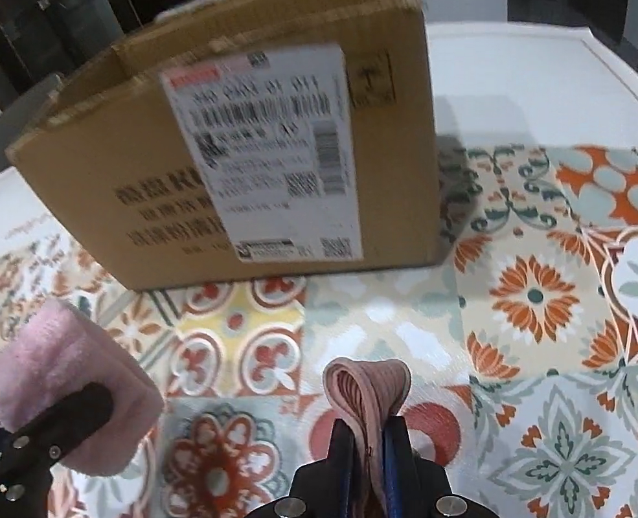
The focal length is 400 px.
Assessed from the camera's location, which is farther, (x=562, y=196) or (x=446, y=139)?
(x=446, y=139)

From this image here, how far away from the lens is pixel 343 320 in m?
0.22

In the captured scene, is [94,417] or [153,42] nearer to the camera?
[94,417]

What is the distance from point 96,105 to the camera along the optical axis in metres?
0.15

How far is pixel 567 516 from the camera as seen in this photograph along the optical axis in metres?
0.13

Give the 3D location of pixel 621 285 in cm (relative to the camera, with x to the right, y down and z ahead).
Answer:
(17.9, 0.9, 18.8)

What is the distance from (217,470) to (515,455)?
0.15 meters

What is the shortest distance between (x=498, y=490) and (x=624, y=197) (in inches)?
8.80

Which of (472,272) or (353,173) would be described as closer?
(353,173)

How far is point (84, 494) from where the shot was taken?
0.20 metres

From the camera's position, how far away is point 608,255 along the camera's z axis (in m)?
0.20

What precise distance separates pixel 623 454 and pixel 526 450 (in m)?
0.05

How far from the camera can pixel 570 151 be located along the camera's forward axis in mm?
264

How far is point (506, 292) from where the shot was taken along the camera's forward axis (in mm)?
207

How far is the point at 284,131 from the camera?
161 mm

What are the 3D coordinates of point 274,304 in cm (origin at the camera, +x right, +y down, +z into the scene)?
(-2.8, 2.8, 24.4)

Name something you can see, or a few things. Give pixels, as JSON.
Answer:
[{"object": "dusty-pink fabric band", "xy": [368, 390]}]

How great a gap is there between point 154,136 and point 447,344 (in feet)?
0.58
